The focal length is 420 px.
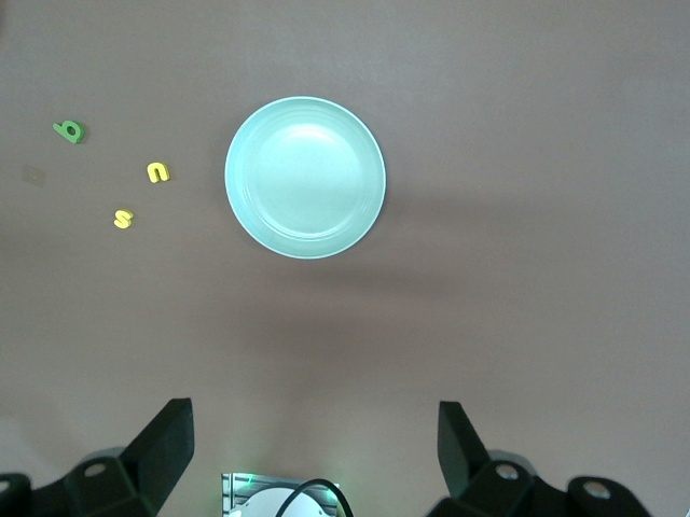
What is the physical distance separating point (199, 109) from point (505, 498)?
1.746ft

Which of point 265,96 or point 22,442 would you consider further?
point 22,442

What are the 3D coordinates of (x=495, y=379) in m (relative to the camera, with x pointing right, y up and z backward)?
(0.218, -0.177, -0.615)

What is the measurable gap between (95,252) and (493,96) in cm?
56.6

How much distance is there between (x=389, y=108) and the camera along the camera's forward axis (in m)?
0.51

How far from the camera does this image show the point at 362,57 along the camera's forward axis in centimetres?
48.9

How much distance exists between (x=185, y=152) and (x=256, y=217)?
12.1 cm

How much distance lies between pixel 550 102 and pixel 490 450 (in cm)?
51.5

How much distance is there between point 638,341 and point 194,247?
638 mm

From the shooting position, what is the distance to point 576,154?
1.680ft

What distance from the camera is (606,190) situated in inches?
20.63

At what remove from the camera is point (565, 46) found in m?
0.48

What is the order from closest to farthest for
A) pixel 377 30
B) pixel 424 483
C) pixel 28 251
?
pixel 377 30
pixel 28 251
pixel 424 483

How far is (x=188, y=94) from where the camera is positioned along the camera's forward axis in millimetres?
510

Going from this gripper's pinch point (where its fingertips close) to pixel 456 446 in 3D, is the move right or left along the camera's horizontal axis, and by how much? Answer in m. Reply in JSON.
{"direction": "right", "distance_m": 0.043}

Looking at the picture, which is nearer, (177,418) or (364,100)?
(177,418)

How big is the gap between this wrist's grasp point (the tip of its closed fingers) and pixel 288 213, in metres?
0.41

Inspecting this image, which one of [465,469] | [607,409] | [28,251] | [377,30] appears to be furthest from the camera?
[607,409]

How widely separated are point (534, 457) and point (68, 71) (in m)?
0.85

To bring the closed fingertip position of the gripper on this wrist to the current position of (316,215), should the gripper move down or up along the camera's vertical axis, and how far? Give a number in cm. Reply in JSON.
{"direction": "up", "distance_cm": 11.8}

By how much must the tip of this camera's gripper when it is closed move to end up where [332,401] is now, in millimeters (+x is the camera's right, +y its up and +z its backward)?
(-12, -157, -475)

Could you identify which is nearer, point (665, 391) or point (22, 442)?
point (665, 391)

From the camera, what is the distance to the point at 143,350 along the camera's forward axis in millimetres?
626

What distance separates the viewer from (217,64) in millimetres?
498

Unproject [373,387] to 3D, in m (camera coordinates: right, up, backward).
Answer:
(0.039, -0.191, -0.628)

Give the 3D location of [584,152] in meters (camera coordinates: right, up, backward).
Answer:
(0.293, 0.133, -0.511)

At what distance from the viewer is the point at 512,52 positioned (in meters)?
0.48
